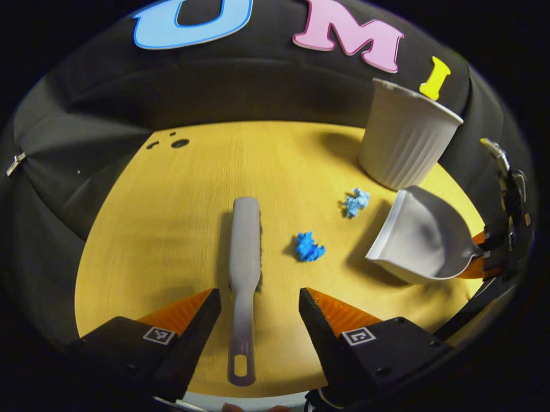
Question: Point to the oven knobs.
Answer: No oven knobs visible.

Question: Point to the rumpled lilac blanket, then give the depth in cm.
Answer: Not in the image.

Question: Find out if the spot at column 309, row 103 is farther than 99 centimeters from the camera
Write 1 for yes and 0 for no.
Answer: 0

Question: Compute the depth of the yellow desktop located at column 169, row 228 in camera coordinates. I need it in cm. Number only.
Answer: 24.6

